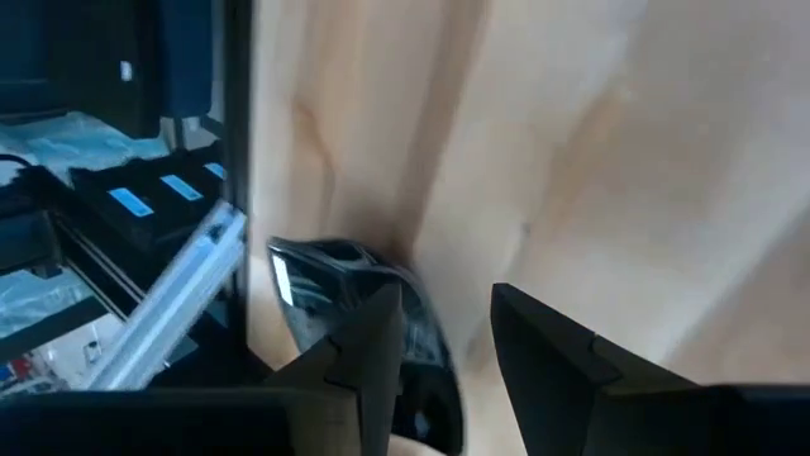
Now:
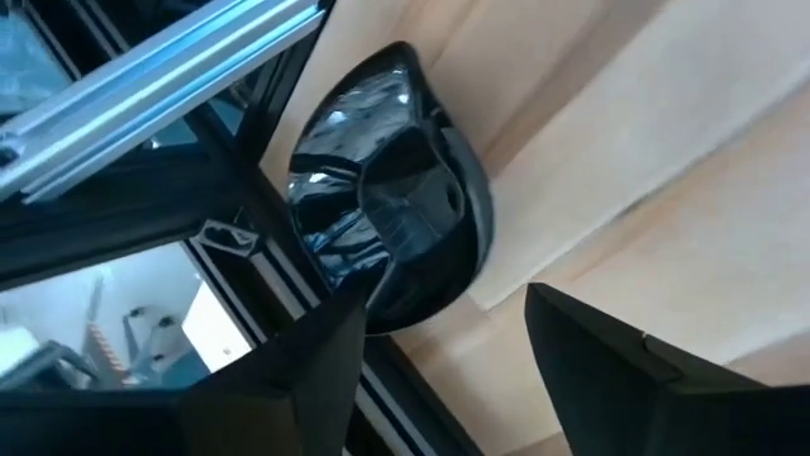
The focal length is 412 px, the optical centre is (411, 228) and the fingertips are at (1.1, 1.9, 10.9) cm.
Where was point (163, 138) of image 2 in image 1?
[175, 355]
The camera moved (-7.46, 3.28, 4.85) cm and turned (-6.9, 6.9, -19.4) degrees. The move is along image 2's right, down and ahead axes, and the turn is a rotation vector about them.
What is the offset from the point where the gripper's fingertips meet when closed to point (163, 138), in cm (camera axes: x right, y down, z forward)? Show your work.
In image 1: (175, 355)
Lens distortion: small
With the camera's turn undone = (175, 355) rotated by (6.9, -6.9, 19.4) degrees = (87, 213)
Shift in x = 87 - 163 = -76 px
Pixels from centre = 87 - 411 = -324 px
Depth = (focal length * move right - pixels from centre * move ahead) / shift = (412 * (-7.46) - (-324) * 4.85) / (-76) = (-3073.52 - (-1571.4)) / (-76) = -1502.12 / (-76) = 19.8 cm
Right of the camera = (x - centre x) * depth / focal length = (163 - 411) * 19.8 / 412 = -11.9 cm
Down from the camera = (y - centre y) * depth / focal length = (138 - 228) * 19.8 / 412 = -4.3 cm
From the fingertips = (right, down, depth) - fingertips = (-11.9, -4.3, 19.8) - (1.1, 1.9, 10.9) = (-13.0, -6.2, 8.9) cm
Between the fingers? no
